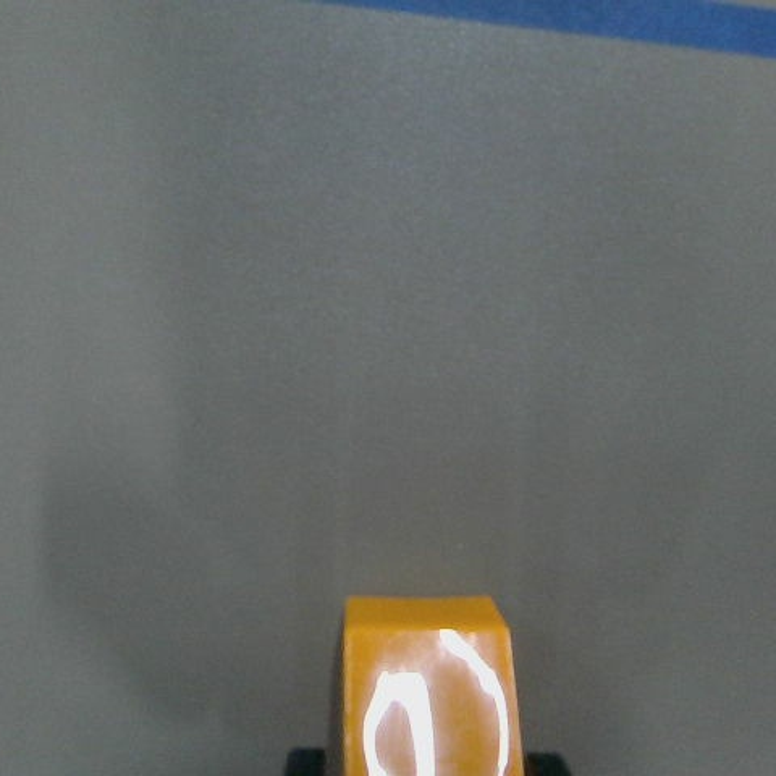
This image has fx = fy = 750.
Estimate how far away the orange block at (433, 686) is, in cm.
13.6
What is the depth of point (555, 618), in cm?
16.0
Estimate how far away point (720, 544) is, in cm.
16.0
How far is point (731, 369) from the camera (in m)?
0.158
